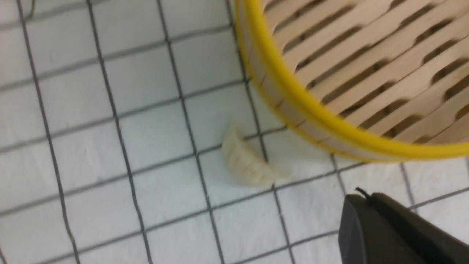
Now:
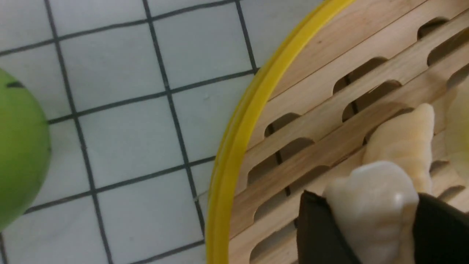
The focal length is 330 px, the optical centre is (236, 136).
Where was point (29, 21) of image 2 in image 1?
out of view
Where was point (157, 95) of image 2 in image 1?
out of view
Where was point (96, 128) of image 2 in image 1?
out of view
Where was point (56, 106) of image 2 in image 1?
out of view
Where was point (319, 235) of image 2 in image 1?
on the gripper
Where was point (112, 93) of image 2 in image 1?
out of view
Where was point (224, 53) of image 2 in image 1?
out of view
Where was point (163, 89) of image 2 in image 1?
out of view
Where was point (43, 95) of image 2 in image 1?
out of view
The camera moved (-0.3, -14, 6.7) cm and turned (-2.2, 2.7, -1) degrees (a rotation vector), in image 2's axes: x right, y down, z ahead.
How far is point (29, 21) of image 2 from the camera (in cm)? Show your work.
In image 1: out of view, so can't triangulate
Depth by eye ≈ 17.1 cm
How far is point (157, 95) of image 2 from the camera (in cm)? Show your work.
In image 1: out of view, so can't triangulate
Depth by eye ≈ 17.6 cm
